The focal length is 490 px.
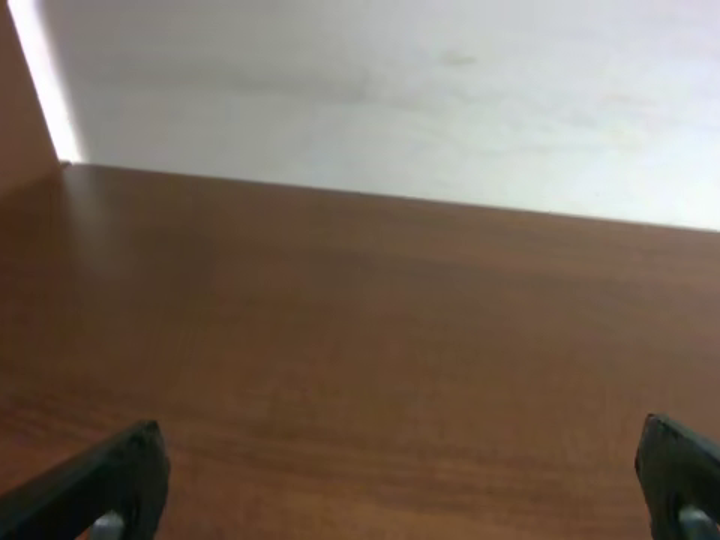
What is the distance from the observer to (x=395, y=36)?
540 mm

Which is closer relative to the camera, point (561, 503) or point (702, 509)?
point (702, 509)

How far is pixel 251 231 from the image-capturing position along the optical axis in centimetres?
54.7

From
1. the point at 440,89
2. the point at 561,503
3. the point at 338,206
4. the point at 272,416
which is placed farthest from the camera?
the point at 338,206

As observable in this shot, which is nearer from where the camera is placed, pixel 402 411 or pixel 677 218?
pixel 402 411

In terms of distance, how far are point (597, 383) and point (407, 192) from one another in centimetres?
36.1

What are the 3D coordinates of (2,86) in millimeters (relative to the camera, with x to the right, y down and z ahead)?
(-417, -216, 609)

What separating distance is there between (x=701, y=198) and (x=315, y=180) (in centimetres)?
48.2

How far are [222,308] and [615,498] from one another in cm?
32.4

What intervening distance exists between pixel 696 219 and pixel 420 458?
497 millimetres

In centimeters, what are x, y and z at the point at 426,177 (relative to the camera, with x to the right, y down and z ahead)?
(8.6, -11.8, 61.7)

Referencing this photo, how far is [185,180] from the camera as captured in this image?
67.1 cm

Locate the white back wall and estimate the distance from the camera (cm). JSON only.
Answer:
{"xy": [525, 105], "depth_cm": 54.4}

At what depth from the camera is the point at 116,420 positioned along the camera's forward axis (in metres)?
0.323

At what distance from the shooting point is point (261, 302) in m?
0.435

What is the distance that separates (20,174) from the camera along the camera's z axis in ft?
2.128

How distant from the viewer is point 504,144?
0.573 metres

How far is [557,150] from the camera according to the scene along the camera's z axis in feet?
1.840
